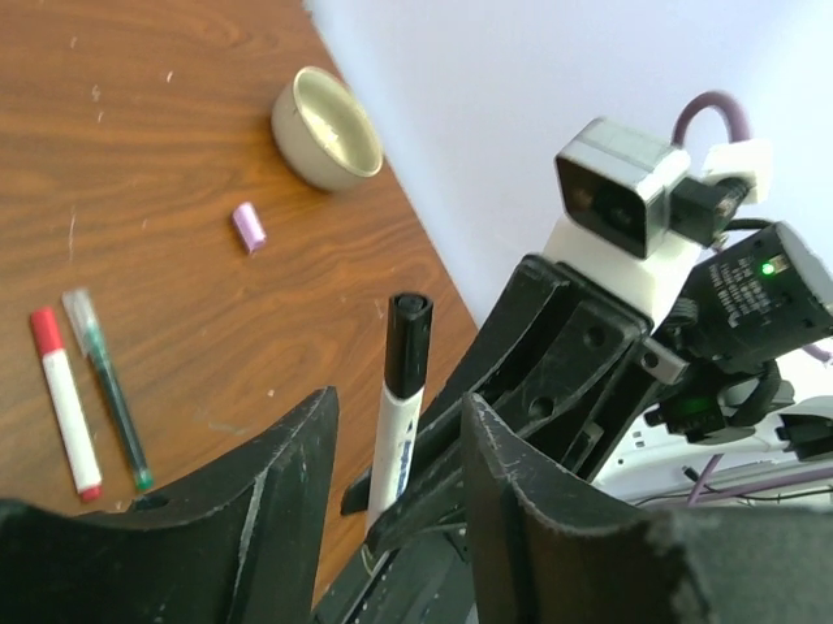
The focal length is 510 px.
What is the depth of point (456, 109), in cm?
80.4
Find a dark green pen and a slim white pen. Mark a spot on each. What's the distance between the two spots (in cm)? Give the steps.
Dark green pen: at (80, 308), depth ≈ 33.7 cm
Slim white pen: at (44, 325), depth ≈ 31.6 cm
Gap in the image plane ≈ 1.4 cm
Depth gap = 33.7 - 31.6 = 2.1 cm
Distance = √(gap in the image plane² + depth gap²) = √(1.4² + 2.1²) = 2.5 cm
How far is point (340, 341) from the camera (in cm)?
55.0
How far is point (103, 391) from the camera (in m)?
0.334
